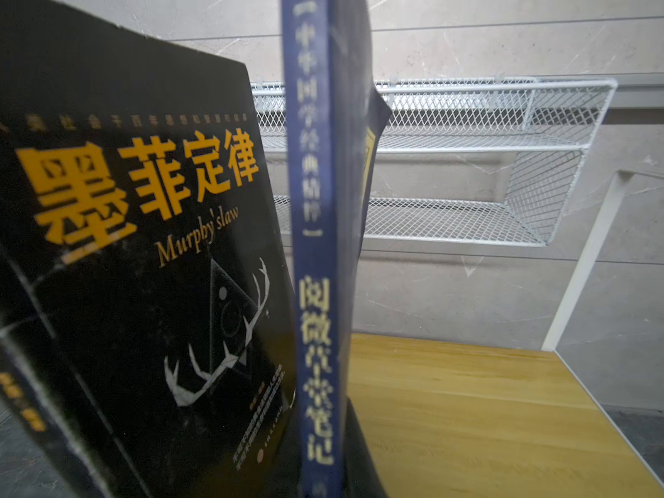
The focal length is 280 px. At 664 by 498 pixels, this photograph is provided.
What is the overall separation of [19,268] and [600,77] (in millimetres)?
480

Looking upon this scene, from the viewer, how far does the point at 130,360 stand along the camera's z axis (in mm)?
85

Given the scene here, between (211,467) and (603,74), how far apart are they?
0.481 meters

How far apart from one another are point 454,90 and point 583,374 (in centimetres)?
47.0

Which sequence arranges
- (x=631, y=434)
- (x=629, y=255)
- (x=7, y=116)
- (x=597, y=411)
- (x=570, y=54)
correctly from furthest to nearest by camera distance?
(x=631, y=434) > (x=629, y=255) > (x=570, y=54) > (x=597, y=411) > (x=7, y=116)

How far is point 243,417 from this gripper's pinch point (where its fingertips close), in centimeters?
7.1

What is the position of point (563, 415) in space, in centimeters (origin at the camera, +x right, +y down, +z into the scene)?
(16.7, 11.2, 20.4)

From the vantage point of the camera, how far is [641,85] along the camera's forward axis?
0.294 metres

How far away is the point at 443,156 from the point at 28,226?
1.266 ft

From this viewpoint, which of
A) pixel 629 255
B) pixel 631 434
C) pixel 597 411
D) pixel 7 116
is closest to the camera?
pixel 7 116

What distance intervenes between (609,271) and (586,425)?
29.9 centimetres

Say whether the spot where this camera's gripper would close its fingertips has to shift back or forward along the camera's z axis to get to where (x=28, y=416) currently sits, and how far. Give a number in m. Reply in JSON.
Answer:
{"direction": "back", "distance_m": 0.029}

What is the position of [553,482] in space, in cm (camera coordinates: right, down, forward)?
(13.1, 12.8, 16.7)

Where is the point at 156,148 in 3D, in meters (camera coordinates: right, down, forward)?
(-0.060, -0.032, 0.095)

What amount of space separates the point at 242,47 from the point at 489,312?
0.486 metres

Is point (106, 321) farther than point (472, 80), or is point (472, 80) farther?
point (472, 80)

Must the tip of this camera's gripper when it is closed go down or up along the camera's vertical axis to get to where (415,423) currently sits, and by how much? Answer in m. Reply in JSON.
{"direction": "down", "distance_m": 0.064}

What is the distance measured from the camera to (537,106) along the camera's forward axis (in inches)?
11.89

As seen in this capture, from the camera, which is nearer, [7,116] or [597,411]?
[7,116]

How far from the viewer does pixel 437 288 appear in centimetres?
43.1

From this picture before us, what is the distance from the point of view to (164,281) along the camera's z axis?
0.098 m

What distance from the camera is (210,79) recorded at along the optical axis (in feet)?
0.396

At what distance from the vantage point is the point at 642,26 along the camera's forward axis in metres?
0.294

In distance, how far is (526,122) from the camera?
1.020 feet

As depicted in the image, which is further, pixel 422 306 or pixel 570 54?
pixel 422 306

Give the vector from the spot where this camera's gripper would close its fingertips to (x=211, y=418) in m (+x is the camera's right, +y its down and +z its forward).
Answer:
(-0.051, 0.018, 0.024)

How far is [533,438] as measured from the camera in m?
0.189
